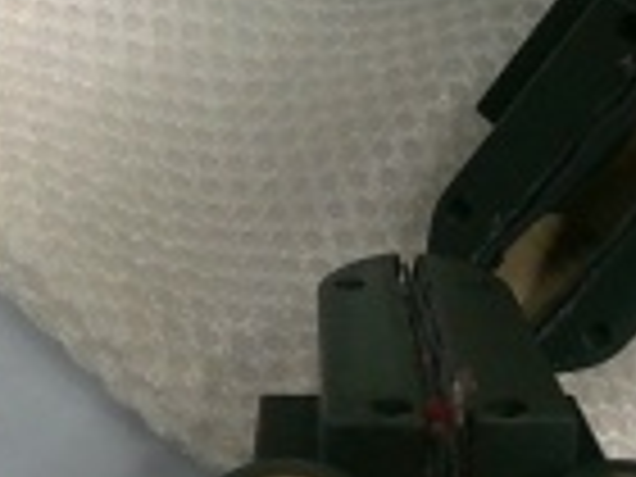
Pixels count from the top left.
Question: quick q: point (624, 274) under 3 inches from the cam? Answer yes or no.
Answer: No

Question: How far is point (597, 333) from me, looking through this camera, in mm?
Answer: About 117 millimeters.

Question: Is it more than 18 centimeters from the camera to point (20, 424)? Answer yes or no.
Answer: No

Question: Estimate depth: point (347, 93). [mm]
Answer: Around 145 millimeters.

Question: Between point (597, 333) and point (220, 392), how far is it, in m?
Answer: I'd say 0.046 meters.

